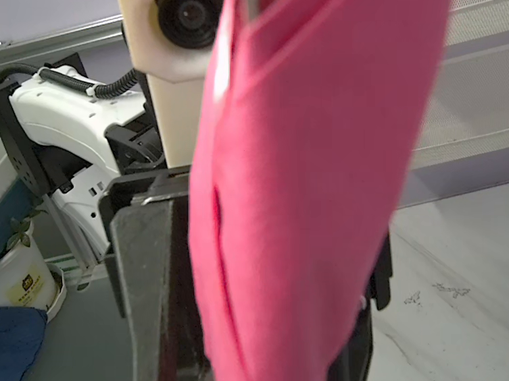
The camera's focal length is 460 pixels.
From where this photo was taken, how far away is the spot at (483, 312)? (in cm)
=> 61.6 cm
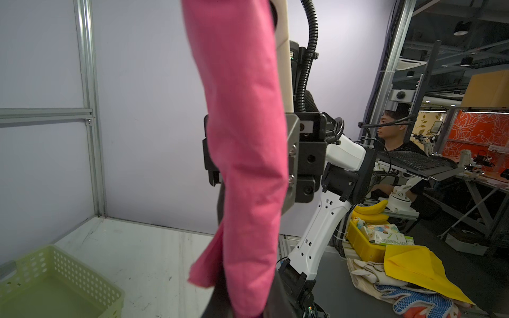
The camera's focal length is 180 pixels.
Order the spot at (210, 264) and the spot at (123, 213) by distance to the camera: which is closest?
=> the spot at (210, 264)
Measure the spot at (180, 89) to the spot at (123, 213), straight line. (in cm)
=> 55.6 cm
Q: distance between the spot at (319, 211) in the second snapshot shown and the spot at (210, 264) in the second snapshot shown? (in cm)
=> 42.0 cm
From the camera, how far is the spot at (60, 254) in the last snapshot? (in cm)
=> 45.6 cm
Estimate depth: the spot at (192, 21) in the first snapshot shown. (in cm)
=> 12.2 cm
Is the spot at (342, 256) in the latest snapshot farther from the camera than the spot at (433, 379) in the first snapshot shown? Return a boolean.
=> true
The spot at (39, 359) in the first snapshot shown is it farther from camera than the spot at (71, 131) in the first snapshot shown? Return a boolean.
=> true
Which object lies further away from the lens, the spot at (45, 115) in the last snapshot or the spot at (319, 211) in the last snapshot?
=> the spot at (45, 115) in the last snapshot
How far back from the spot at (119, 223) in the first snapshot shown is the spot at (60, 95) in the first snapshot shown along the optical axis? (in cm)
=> 25.9 cm
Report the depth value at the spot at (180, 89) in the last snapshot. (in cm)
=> 63.5 cm
